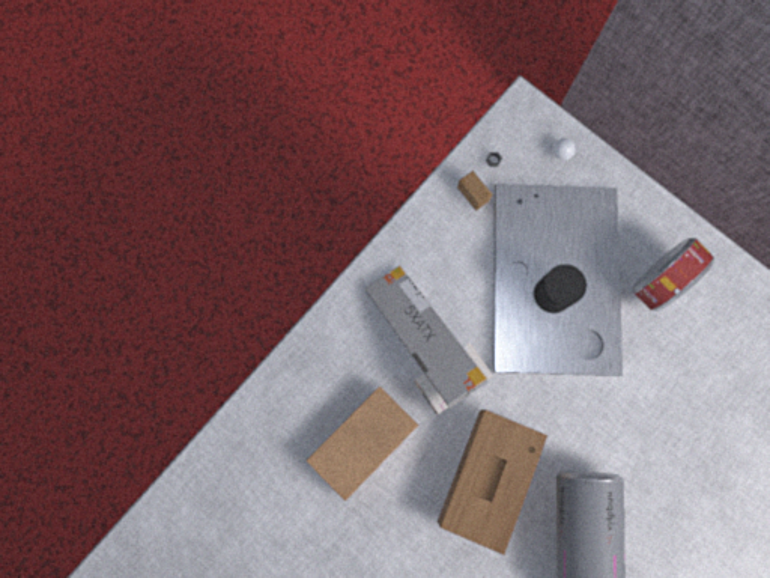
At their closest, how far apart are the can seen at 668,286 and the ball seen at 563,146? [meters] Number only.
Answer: 0.151
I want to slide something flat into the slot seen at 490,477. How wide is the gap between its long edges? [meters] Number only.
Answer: 0.020
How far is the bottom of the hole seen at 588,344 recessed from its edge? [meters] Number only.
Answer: 0.008
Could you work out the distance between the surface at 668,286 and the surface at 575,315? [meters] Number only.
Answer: 0.104
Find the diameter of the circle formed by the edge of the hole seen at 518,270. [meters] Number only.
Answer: 0.022
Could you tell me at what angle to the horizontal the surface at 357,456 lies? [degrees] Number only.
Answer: 0
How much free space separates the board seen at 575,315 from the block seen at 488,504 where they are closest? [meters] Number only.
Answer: 0.044
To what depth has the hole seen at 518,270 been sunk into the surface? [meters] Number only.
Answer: 0.006
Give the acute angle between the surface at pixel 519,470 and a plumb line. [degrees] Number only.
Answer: 90
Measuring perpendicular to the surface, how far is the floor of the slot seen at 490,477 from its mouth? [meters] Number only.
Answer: 0.008
